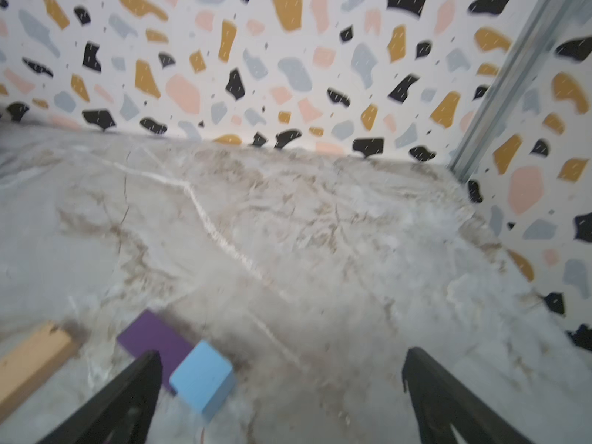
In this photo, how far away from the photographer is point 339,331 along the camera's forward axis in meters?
0.221

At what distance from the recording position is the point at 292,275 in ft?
0.838

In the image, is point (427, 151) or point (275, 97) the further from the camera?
point (427, 151)

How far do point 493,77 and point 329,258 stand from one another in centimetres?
36.9

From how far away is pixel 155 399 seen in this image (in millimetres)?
89

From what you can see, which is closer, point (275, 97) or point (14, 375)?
point (14, 375)

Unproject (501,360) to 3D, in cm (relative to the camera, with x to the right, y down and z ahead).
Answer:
(17.3, 10.9, 21.9)

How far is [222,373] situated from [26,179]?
37.3 cm

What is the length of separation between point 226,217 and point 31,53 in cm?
43.0

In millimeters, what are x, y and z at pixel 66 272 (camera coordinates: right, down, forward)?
(-220, 45, 228)

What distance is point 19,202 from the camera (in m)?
0.282

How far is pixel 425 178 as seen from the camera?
405 millimetres

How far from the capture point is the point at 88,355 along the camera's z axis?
18.3 centimetres

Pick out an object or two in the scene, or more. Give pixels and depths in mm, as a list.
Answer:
- light blue cube [203, 374]: 159 mm
- purple brick [149, 334]: 186 mm

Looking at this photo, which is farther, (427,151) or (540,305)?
(427,151)

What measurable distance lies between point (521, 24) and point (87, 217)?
60.1 cm

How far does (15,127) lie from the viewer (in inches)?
15.69

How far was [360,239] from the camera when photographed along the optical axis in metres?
0.302
